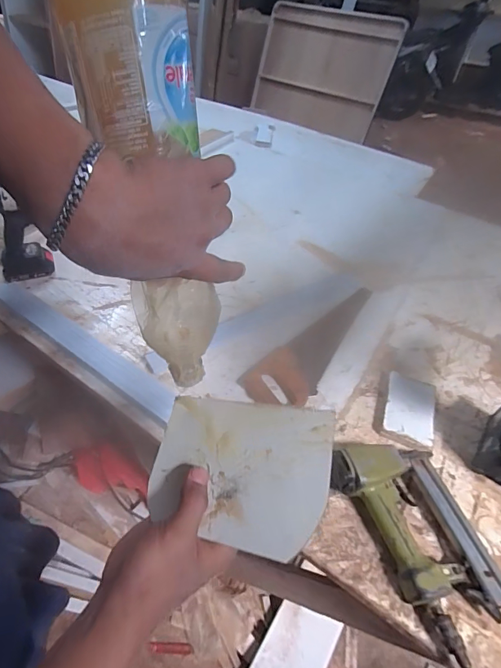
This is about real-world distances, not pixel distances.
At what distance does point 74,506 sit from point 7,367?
532 millimetres

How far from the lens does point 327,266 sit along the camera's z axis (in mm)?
1112

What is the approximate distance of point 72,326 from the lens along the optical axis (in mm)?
774

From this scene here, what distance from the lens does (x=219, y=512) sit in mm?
337

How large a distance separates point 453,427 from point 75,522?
3.672 ft

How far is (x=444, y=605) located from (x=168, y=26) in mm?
714

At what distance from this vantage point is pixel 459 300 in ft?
3.504

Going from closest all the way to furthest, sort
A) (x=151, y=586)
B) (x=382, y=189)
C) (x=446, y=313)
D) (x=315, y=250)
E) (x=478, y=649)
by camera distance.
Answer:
(x=151, y=586) → (x=478, y=649) → (x=446, y=313) → (x=315, y=250) → (x=382, y=189)

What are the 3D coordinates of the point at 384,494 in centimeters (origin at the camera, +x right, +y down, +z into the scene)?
(18.0, 22.5, 64.9)

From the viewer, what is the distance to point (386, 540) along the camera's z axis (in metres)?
0.616

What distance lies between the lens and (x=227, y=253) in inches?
41.40

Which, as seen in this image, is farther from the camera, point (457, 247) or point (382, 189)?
point (382, 189)

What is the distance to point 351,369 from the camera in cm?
85.1

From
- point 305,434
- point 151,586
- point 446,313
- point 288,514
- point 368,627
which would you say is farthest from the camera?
point 446,313

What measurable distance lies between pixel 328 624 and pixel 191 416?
3.383ft

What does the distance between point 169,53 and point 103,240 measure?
0.426ft

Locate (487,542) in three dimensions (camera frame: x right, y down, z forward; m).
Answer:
(0.327, 0.292, 0.682)

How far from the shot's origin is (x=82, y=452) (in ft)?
4.120

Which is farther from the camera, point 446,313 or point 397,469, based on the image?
point 446,313

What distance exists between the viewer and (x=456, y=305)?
1.054m

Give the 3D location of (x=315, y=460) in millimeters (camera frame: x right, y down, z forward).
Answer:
(45, 97, 344)

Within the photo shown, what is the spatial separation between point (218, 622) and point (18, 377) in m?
0.967

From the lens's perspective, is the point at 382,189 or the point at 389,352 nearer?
the point at 389,352
